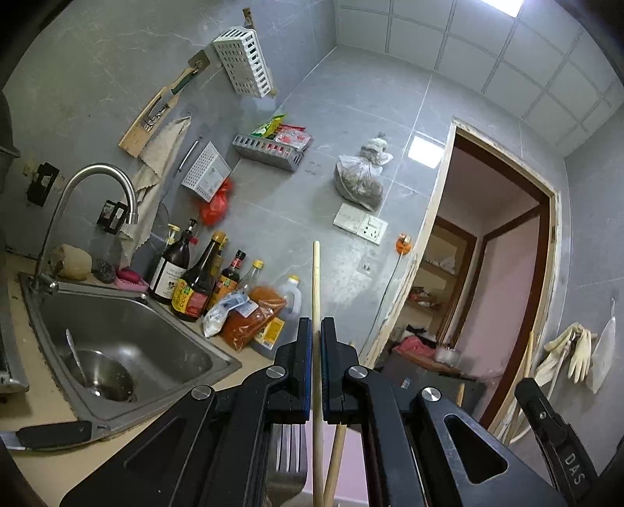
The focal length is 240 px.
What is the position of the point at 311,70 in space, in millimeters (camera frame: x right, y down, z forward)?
(-8, -1011, 953)

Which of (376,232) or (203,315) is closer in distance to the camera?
(203,315)

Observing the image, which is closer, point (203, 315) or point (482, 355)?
point (203, 315)

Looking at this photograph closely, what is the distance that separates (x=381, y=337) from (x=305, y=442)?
0.49 m

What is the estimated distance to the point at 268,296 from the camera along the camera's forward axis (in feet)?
2.25

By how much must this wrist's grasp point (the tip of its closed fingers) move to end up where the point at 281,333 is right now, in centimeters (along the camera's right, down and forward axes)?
(-9.0, 16.6, 53.2)

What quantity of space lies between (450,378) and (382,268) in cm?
79.3

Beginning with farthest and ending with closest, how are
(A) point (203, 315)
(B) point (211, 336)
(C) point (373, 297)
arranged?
(C) point (373, 297), (A) point (203, 315), (B) point (211, 336)

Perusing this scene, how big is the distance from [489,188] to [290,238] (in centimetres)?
182.4

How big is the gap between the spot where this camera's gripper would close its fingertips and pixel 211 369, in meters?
0.40

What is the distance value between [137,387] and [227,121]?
839mm

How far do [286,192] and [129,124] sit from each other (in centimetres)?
58.3

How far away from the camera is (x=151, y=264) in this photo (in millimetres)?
640

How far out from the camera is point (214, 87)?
0.54 metres

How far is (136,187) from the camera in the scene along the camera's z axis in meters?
0.46

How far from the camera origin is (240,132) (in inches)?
31.13

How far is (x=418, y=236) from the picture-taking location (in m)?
0.77

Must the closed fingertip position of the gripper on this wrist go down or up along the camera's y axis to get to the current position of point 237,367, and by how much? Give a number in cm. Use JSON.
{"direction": "down", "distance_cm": 20.0}

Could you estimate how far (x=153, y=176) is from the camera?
0.48 metres

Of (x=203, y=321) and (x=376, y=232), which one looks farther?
(x=376, y=232)

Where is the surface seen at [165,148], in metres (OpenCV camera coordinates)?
(-0.383, -0.298, 0.482)

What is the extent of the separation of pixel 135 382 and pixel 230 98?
873 millimetres

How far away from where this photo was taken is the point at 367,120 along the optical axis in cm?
86.8

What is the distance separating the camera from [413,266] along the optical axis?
2.508 ft

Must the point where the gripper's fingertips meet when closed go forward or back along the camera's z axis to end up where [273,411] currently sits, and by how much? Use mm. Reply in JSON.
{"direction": "back", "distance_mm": 67}

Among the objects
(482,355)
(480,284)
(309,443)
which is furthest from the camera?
(480,284)

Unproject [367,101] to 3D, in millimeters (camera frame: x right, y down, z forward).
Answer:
(244, -734, 889)
